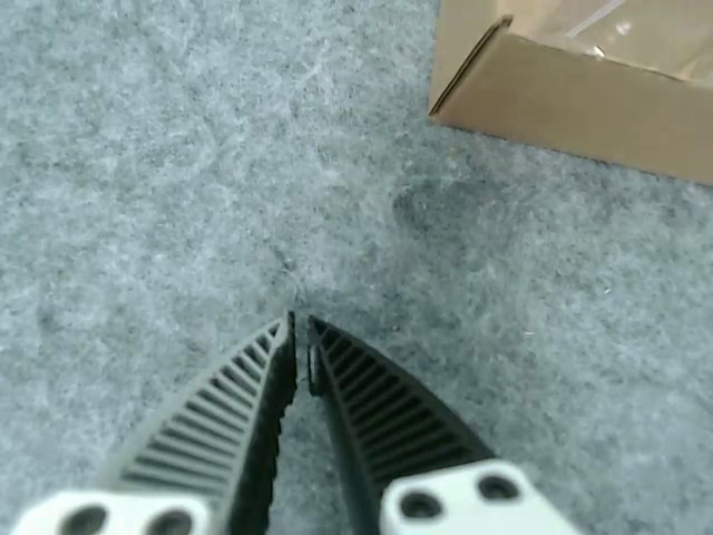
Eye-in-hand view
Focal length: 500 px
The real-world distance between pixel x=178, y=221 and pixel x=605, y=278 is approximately 142 mm.
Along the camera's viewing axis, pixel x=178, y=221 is 158 mm out.
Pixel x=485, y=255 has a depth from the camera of 168 mm.
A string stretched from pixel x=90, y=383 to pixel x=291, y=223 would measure 75 mm.
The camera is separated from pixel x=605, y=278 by 171 mm.
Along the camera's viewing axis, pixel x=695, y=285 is 174 mm out.
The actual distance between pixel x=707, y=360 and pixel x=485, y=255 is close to 83 mm.
